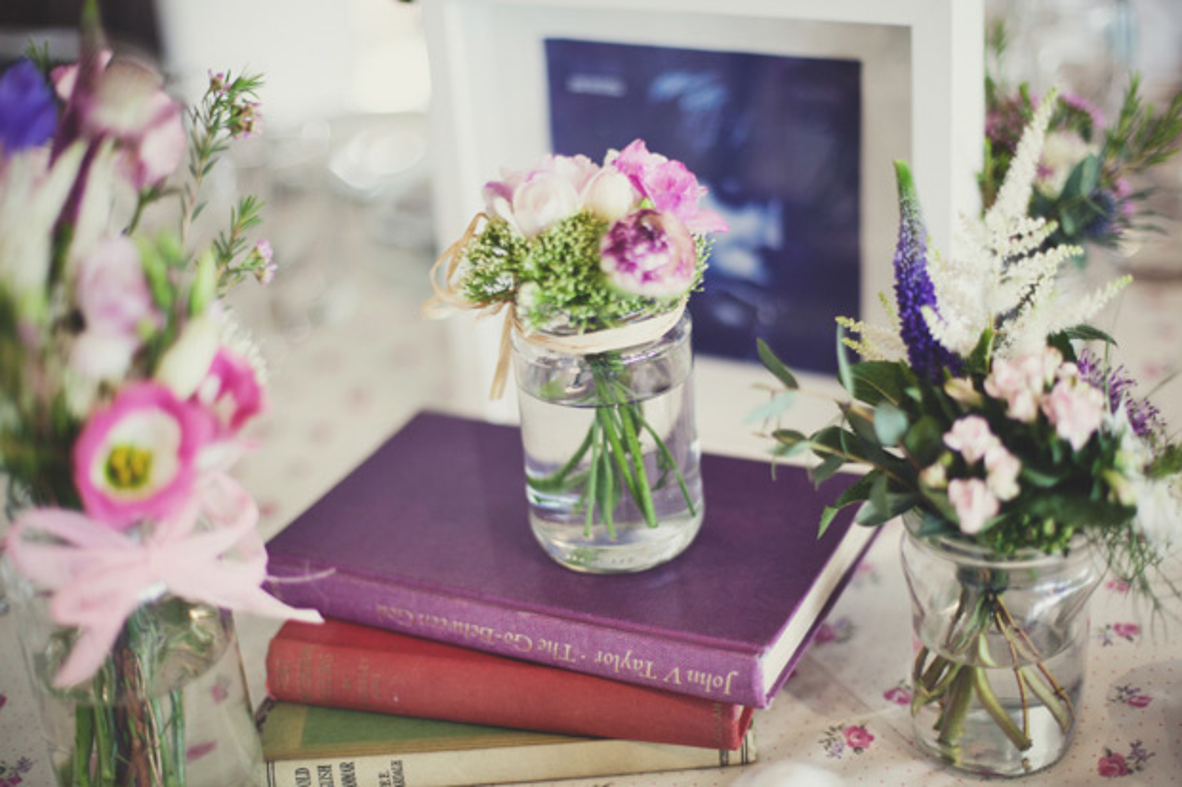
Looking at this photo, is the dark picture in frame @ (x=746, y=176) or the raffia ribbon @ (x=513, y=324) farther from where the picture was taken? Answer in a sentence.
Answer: The dark picture in frame is further away.
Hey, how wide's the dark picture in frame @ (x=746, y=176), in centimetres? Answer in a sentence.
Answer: My estimate is 18.5 cm.
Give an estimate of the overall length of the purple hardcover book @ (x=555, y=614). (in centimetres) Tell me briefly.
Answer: About 23.5 cm, I think.
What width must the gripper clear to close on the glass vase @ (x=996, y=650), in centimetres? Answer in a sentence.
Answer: I'd estimate 8.5 cm.
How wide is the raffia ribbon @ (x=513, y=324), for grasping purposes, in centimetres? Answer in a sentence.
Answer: I'd say 9.1 cm.
